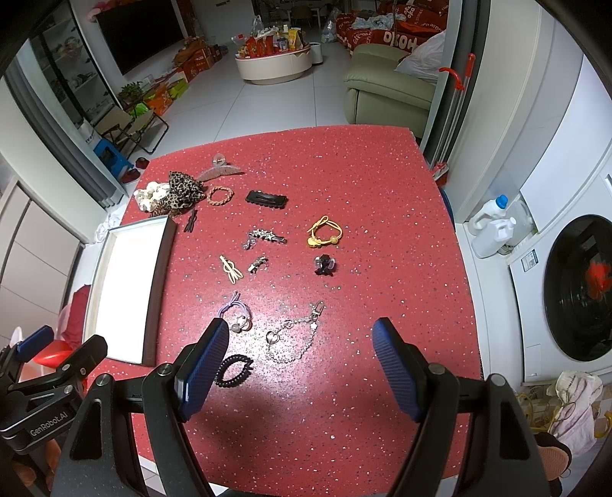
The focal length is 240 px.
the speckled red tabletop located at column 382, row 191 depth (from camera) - 16.6 in
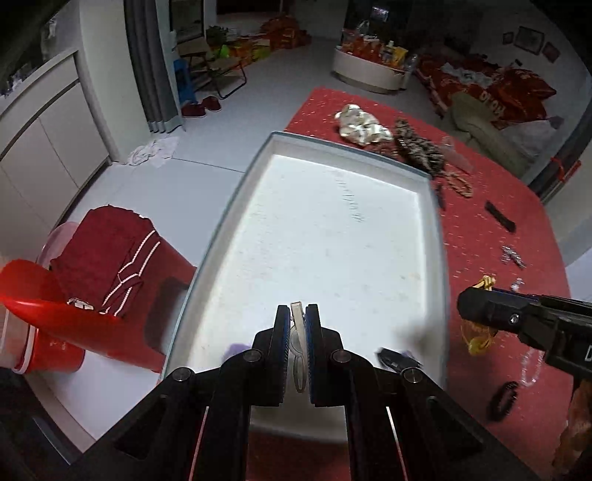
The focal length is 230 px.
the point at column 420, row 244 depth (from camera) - 9.2 in
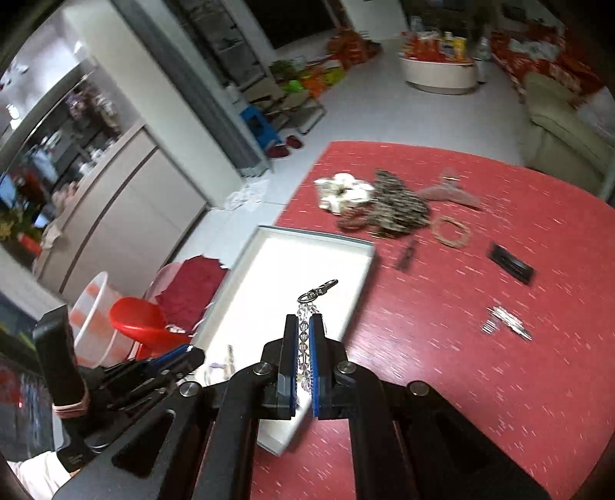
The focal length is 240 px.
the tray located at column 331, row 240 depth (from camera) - 13.6 in
